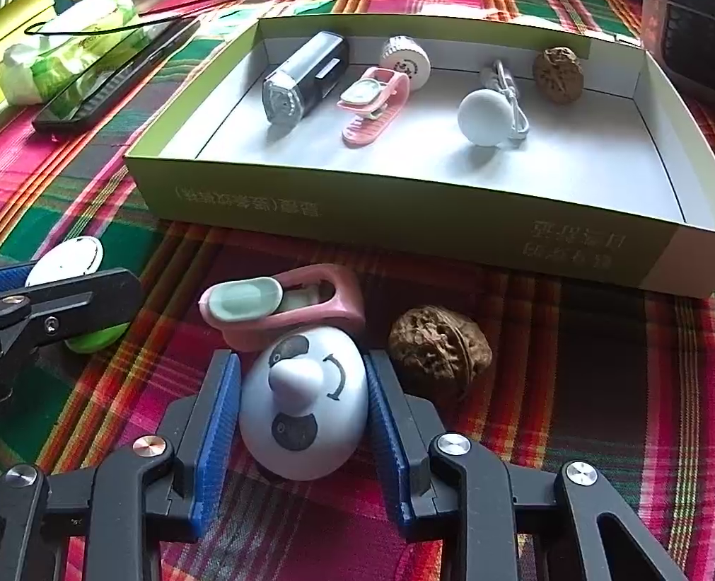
<question>Quick sanity check: the surface at (x=179, y=73) more than 60 cm out from the camera? (yes/no)</question>
<answer>No.</answer>
<question>Is the surface at (x=242, y=511) nearer the camera than the surface at (x=225, y=168), or is it the reverse?</question>
<answer>The surface at (x=242, y=511).</answer>
<question>If I'm looking through this camera, how far away is the surface at (x=552, y=320), in centimeters?</question>
<answer>13.8 cm.</answer>
